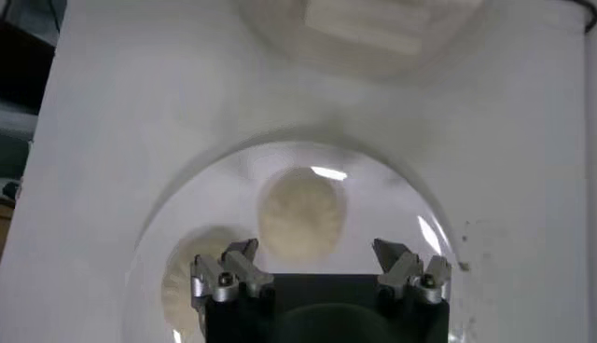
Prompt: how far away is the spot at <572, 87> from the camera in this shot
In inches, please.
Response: 13.7 in

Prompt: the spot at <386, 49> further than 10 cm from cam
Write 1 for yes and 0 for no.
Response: 1

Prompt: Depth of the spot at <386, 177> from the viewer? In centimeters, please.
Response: 29.1 cm

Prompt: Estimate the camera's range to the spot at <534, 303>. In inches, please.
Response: 12.3 in

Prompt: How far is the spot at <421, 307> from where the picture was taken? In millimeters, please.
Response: 146 mm

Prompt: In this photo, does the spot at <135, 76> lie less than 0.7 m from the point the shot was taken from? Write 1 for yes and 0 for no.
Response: 1

